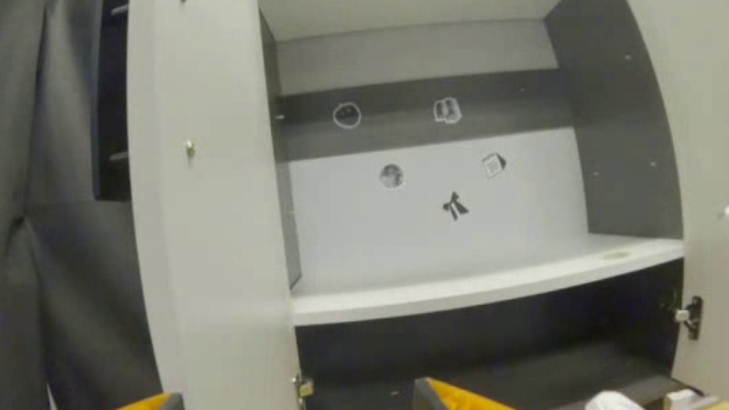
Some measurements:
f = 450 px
**Give me the range from the camera to the open cabinet at (462, 293).**
41.2 cm.

**What distance is the spot at pixel (196, 234) from the camera at?**
20.2 cm.

**Which of these is closer to the viewer: the spot at pixel (670, 213) or the spot at pixel (536, 384)?**
The spot at pixel (670, 213).

